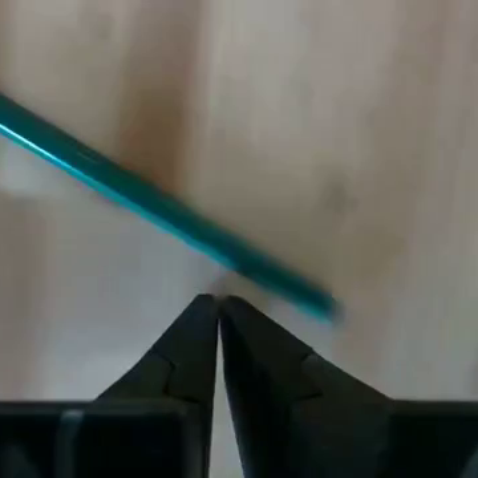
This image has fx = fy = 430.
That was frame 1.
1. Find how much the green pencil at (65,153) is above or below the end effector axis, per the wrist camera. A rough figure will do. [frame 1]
Up 4 cm.
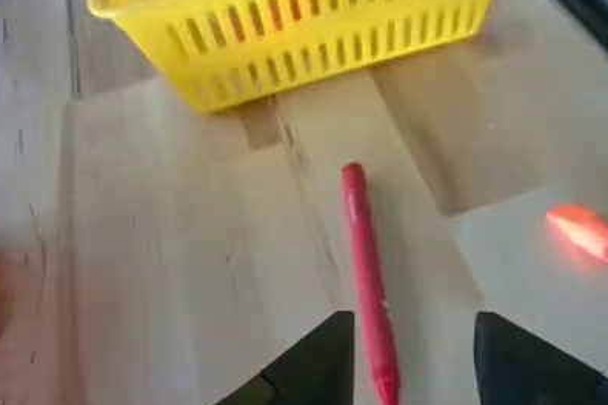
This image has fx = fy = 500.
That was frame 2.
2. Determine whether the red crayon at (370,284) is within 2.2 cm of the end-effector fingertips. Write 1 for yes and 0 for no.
0
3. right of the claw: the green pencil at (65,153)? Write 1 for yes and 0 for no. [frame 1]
0
